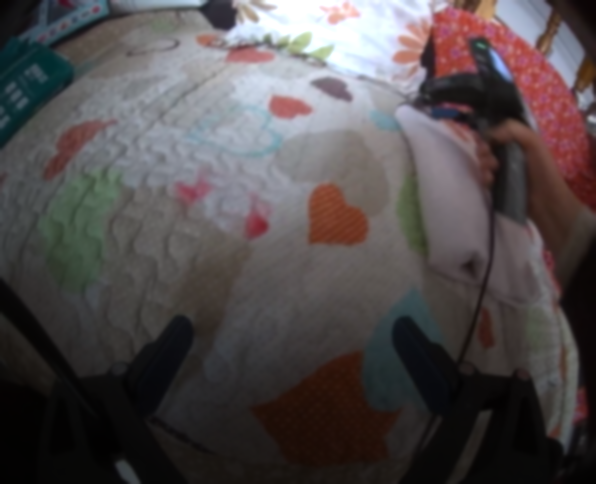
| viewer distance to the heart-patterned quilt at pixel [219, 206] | 6.1 inches |
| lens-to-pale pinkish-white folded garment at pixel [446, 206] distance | 6.8 inches |
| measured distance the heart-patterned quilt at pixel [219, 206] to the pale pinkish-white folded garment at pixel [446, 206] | 7.2 inches |
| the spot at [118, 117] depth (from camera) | 6.5 inches |
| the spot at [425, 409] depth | 4.7 inches |
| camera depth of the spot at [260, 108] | 9.5 inches |
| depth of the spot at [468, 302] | 6.9 inches |
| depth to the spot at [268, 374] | 4.5 inches |
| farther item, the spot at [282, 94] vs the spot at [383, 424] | The spot at [282, 94] |
